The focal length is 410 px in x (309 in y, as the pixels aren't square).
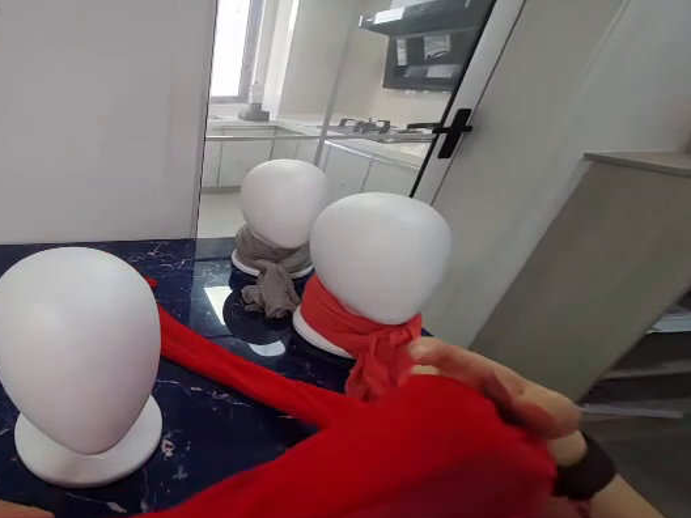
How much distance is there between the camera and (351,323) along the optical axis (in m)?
0.624

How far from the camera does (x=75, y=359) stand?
10.66 inches

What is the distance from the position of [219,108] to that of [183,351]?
3183 millimetres

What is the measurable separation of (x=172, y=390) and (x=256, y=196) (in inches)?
18.20

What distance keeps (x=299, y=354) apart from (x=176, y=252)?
15.33 inches

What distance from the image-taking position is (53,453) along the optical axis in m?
0.350

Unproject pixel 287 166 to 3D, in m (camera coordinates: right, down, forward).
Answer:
(-0.090, -0.217, 0.758)

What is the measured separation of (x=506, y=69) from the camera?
1.299 m

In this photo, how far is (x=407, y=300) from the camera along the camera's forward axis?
59.2cm

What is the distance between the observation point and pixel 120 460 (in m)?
0.379

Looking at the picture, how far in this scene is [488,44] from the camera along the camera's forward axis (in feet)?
4.105

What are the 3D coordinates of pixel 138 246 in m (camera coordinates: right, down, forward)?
(-0.425, -0.028, 0.836)

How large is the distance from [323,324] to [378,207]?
0.750ft

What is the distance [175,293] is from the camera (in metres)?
0.685

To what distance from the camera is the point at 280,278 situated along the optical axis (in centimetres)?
75.6

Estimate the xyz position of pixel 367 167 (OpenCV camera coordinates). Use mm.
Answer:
(118, -667, 2515)
